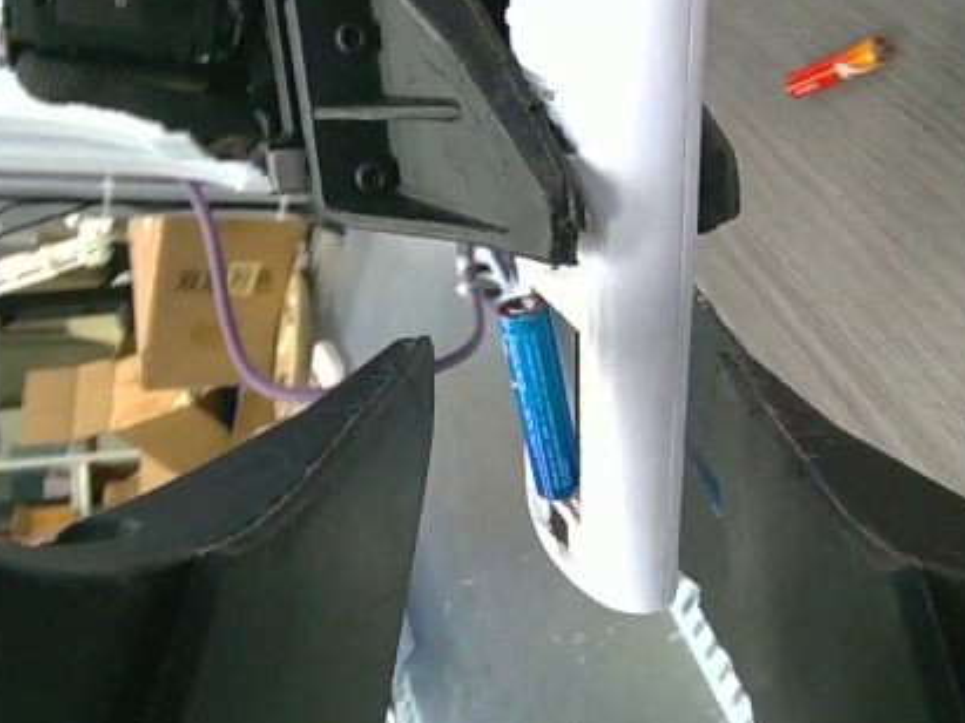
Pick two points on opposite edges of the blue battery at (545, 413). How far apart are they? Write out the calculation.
True span ≈ 4.1 cm
Endpoints: (520, 299), (564, 499)
Span in the image = √((564 − 520)² + (499 − 299)²) = 205 px
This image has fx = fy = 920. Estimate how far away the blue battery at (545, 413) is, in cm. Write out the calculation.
Distance = focal length × true span ÷ span in the image = 920 × 4.1 ÷ 205 = 18.4 cm
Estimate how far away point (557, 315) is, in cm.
17.3
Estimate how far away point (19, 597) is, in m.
0.04
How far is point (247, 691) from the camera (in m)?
0.07
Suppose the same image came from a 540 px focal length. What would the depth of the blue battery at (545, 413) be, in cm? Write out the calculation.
Distance = focal length × true span ÷ span in the image = 540 × 4.1 ÷ 205 = 10.8 cm
